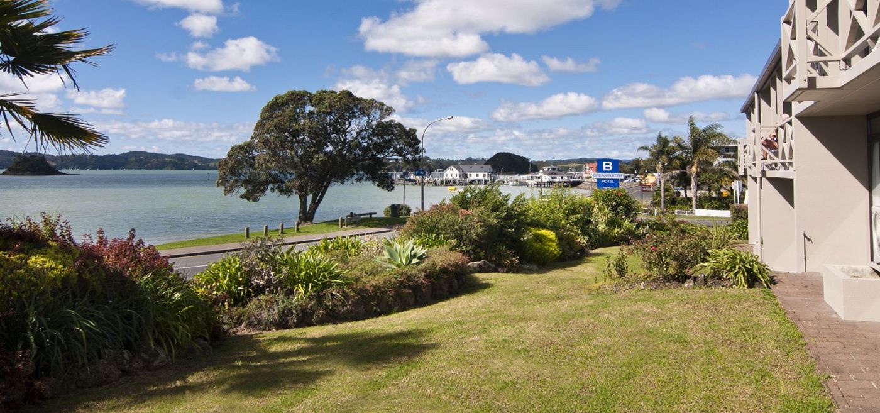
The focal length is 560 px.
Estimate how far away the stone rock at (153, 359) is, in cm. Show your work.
Edge pixels: (139, 357), (171, 357)
True span ≈ 38.0 cm
Span in pixels = 171 - 139 = 32 px
Depth = focal length × true span / span in pixels = 560 × 38.0 / 32 = 665.0 cm
